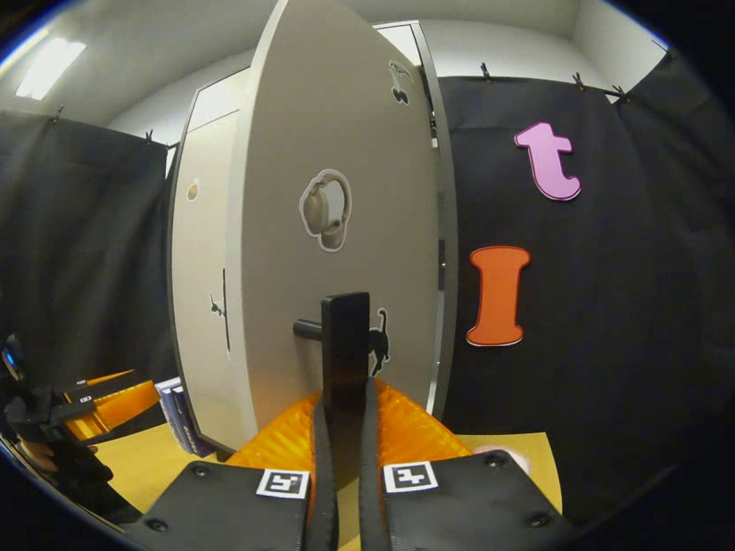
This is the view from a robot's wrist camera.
Question: How far is the spot at pixel [108, 294] from me, looking through this camera?
(1) 862 millimetres
(2) 542 millimetres
(3) 2184 millimetres
(4) 1372 millimetres
Answer: 1

Question: What's the range from the camera to the spot at pixel [188, 305]?
(1) 484 millimetres
(2) 764 millimetres
(3) 1207 millimetres
Answer: 1

Question: What's the z-distance of the spot at pixel [104, 208] from the camera?
(1) 1845 millimetres
(2) 178 millimetres
(3) 845 millimetres
(4) 387 millimetres
Answer: 3

Question: How far is the spot at pixel [104, 208] to the spot at pixel [108, 294]?
(1) 452 millimetres
(2) 687 millimetres
Answer: 1

Question: Of the spot at pixel [528, 283] and the spot at pixel [134, 268], which is a longer way from the camera?
(1) the spot at pixel [134, 268]
(2) the spot at pixel [528, 283]
Answer: 1

Question: Give the depth of the spot at pixel [561, 211] relative to the camera.
(1) 1394 millimetres
(2) 2944 millimetres
(3) 660 millimetres
(4) 313 millimetres
Answer: 3

